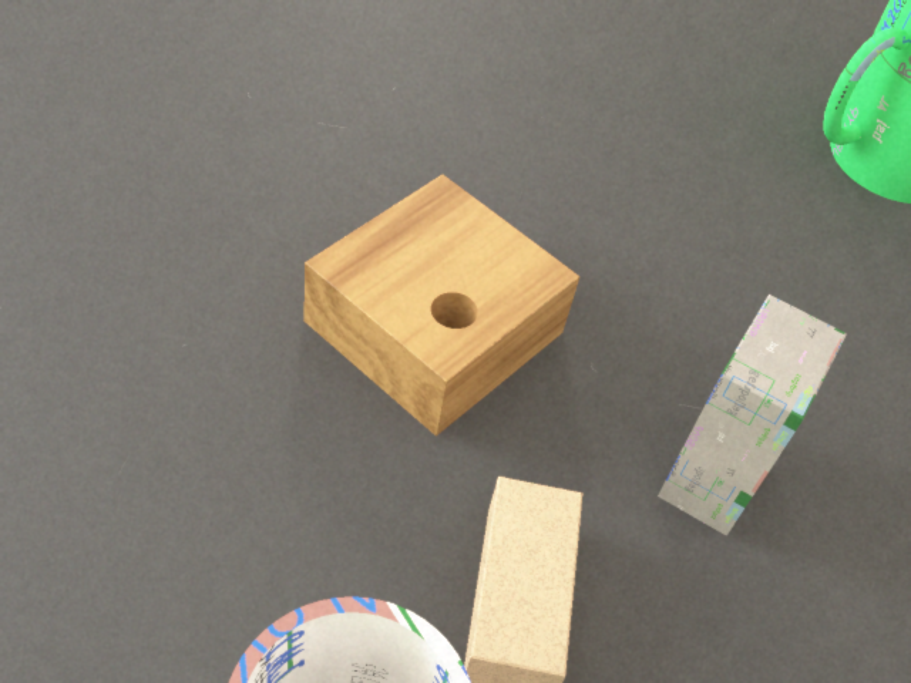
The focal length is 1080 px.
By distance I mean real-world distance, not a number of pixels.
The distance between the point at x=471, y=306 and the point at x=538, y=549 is 4.8 inches.
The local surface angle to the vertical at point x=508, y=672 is 1°.
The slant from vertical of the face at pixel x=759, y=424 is 0°.
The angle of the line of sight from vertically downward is 39°.
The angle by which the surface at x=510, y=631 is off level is 0°.
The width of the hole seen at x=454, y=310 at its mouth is 0.9 inches.
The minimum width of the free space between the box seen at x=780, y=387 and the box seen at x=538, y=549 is 1.8 inches.
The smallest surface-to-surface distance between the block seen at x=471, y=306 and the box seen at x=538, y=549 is 1.7 inches.
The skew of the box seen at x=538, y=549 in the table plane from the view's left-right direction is 81°.
